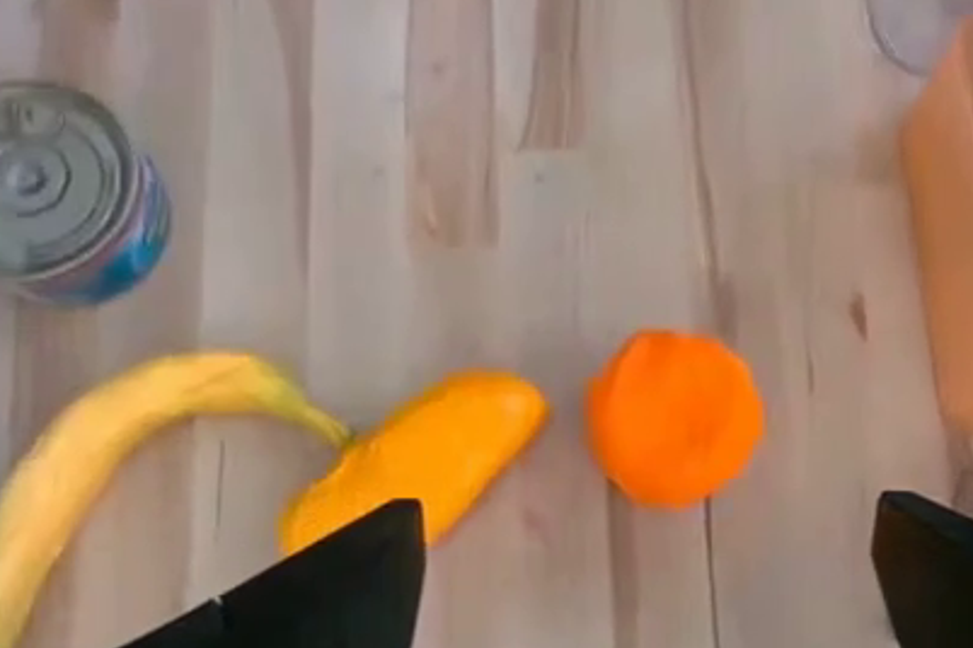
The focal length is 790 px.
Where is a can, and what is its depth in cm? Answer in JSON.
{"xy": [35, 194], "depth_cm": 31.0}
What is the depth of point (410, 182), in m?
0.370
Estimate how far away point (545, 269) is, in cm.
36.9
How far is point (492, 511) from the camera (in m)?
0.345
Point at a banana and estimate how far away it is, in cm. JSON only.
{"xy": [206, 383], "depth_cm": 31.4}
